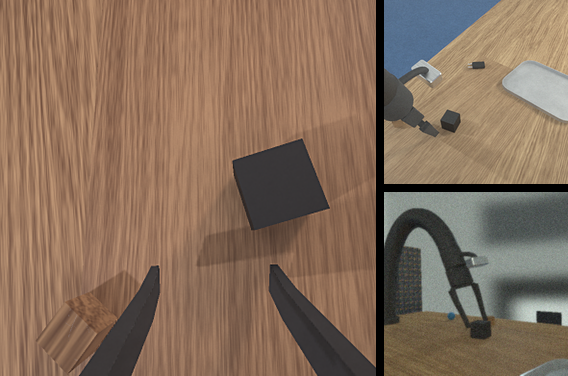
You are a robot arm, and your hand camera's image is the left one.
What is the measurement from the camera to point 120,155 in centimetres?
20.8

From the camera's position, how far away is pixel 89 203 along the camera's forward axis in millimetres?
206

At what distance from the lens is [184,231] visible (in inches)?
7.44

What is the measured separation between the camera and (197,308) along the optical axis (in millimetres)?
179

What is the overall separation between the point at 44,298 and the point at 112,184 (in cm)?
9.5

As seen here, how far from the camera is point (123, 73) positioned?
21.9 cm

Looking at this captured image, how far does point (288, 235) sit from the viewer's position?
0.175 metres

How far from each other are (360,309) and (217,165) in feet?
0.415

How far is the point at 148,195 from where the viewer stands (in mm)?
198

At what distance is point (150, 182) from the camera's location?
199mm

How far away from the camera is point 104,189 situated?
20.5cm

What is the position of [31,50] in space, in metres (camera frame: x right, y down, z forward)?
(-0.139, -0.122, 0.242)

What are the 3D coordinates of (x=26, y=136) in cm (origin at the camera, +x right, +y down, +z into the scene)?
(-13.4, -4.3, 22.8)

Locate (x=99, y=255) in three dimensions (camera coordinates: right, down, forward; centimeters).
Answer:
(-6.4, 4.8, 19.8)
